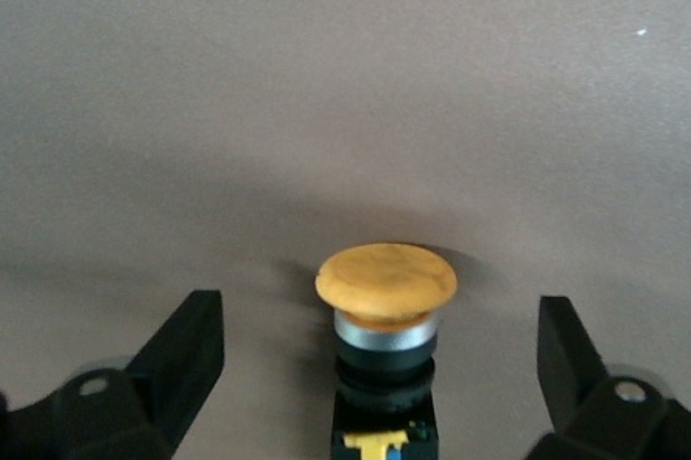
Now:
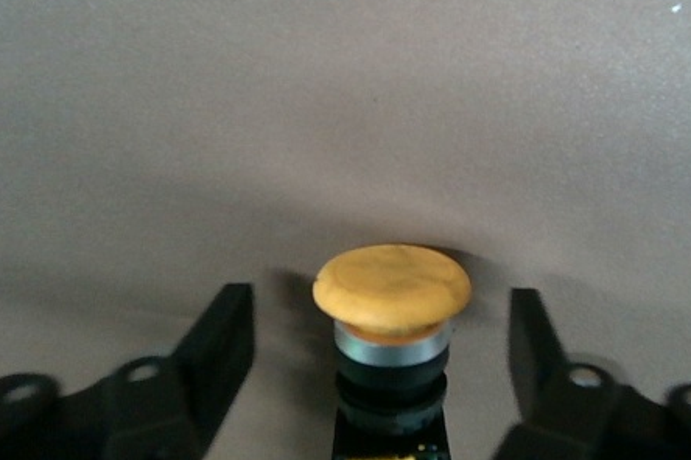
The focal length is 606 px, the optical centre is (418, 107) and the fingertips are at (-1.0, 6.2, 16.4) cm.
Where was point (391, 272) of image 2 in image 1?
[385, 267]
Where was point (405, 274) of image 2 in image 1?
[398, 269]
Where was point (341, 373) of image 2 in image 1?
[340, 357]
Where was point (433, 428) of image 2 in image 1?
[422, 406]
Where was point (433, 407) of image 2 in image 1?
[422, 388]
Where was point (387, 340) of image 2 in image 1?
[381, 327]
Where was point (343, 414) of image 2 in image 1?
[341, 393]
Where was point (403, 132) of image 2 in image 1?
[396, 141]
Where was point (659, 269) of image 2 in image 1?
[628, 265]
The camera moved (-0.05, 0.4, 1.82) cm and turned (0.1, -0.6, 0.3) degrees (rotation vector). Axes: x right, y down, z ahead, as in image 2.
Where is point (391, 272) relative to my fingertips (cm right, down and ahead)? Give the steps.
Match in image 1: (385, 267)
Lens distortion: small
Corrected for the turn = (385, 267) rotated by (-0.1, 0.6, -0.3) degrees = (392, 268)
Disparity in y = 268 - 272 = -4 px, too small to triangulate
Estimated depth ≈ 14.8 cm
Right of the camera = (x - centre x) × depth / focal length = (391 - 418) × 14.8 / 606 = -0.7 cm
Down from the camera = (y - centre y) × depth / focal length = (272 - 107) × 14.8 / 606 = 4.0 cm
From the fingertips = (right, down, depth) - fingertips = (-0.7, 4.0, 14.8) - (-1.0, 6.2, 16.4) = (0.3, -2.2, -1.6) cm
Between the fingers? no
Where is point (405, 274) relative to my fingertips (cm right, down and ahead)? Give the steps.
Match in image 1: (398, 269)
Lens distortion: small
Corrected for the turn = (398, 269) rotated by (-0.1, 0.6, -0.3) degrees = (405, 270)
Disparity in y = 270 - 274 = -4 px, too small to triangulate
Estimated depth ≈ 14.8 cm
Right of the camera = (x - centre x) × depth / focal length = (405 - 418) × 14.8 / 606 = -0.3 cm
Down from the camera = (y - centre y) × depth / focal length = (274 - 107) × 14.8 / 606 = 4.1 cm
From the fingertips = (right, down, depth) - fingertips = (-0.3, 4.1, 14.8) - (-1.0, 6.2, 16.4) = (0.7, -2.1, -1.6) cm
Between the fingers? no
